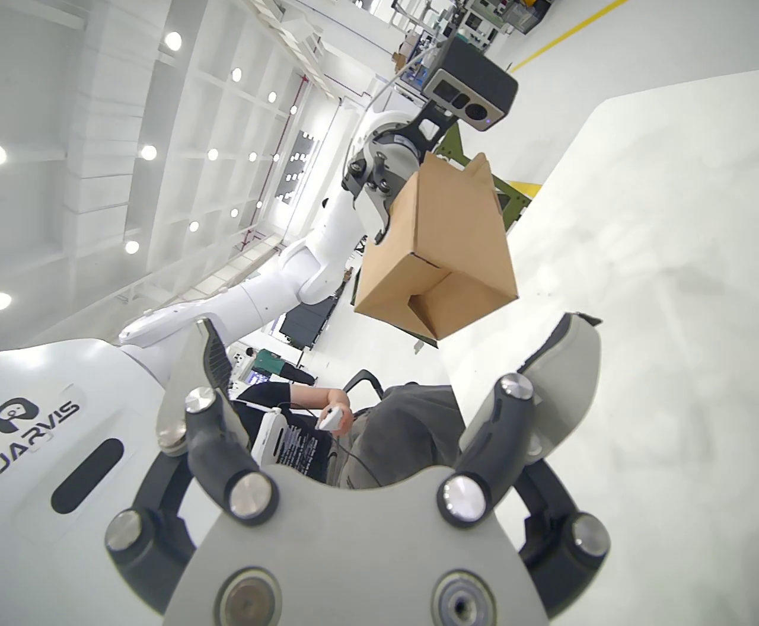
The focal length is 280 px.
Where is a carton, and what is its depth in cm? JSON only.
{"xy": [441, 270], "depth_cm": 17.9}
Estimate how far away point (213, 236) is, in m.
5.365
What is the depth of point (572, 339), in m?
0.080
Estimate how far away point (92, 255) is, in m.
3.408
